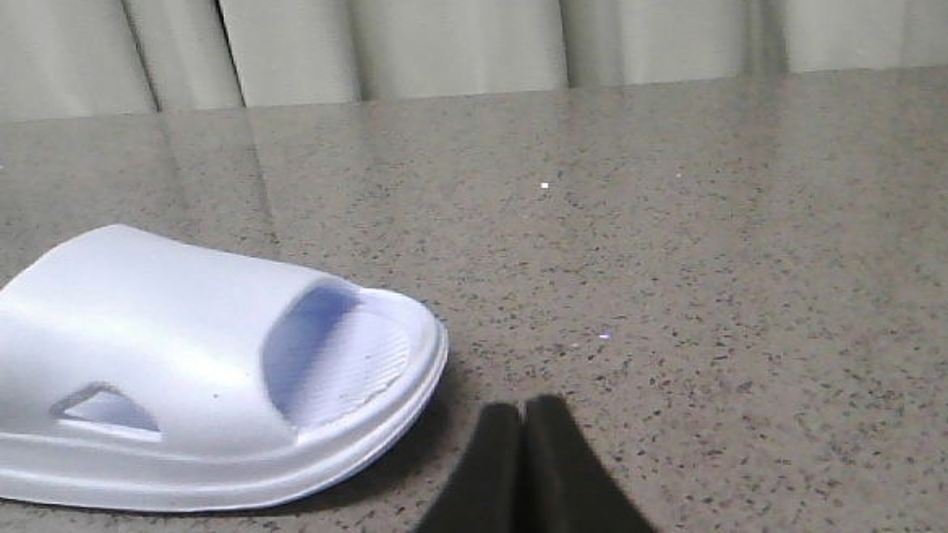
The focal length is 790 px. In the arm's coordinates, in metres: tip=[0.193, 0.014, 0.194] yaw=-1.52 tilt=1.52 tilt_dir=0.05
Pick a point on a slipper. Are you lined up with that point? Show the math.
Slipper: at (182, 378)
Spot straight below the gripper: below the image
Offset right in the image: about -0.098 m
Offset up in the image: about 0.096 m
Image right, in the arm's axes = (cos(yaw), sin(yaw)) = (cos(-1.52), sin(-1.52)) = (0.051, -0.999)
Image up, in the arm's axes = (-sin(yaw), cos(yaw)) = (0.999, 0.051)
Move = offset right * image right + offset up * image up = -0.098 * (0.051, -0.999) + 0.096 * (0.999, 0.051) = (0.091, 0.103) m
Goal = tip + move = (0.193, 0.014) + (0.091, 0.103) = (0.284, 0.117) m
Length of the move = sqrt(0.091^2 + 0.103^2) = 0.137 m
Lined up (within 0.02 m)? 0.137 >= 0.02, so no
